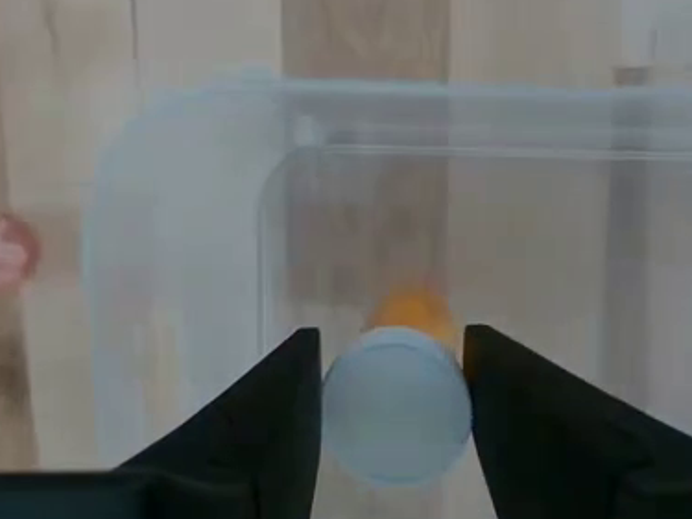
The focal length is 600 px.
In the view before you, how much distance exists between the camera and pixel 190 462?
60 millimetres

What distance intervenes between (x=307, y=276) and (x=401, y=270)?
0.091ft

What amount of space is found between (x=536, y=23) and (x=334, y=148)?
63 millimetres

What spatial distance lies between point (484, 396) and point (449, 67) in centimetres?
10.0

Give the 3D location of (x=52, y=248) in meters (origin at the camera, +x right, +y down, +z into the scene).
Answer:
(-0.091, -0.003, 0.184)

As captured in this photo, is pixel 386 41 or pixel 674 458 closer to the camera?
pixel 674 458

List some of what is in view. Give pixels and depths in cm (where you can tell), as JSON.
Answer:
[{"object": "white cap", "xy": [393, 409], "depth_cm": 9.6}, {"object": "clear two-compartment bin", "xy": [550, 189]}]

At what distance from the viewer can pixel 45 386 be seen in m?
0.193

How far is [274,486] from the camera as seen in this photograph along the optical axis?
0.223 feet

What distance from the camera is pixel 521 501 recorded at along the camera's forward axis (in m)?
0.081

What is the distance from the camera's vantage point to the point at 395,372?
9.5cm

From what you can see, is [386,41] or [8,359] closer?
[386,41]

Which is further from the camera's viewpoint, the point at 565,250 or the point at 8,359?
the point at 8,359

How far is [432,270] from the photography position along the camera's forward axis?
17.3 cm

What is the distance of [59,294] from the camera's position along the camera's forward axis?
0.611ft

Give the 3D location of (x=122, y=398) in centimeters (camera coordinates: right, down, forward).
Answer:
(-7.0, 4.3, 18.6)

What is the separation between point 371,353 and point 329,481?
4.30 inches

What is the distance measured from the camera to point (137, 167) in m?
0.173
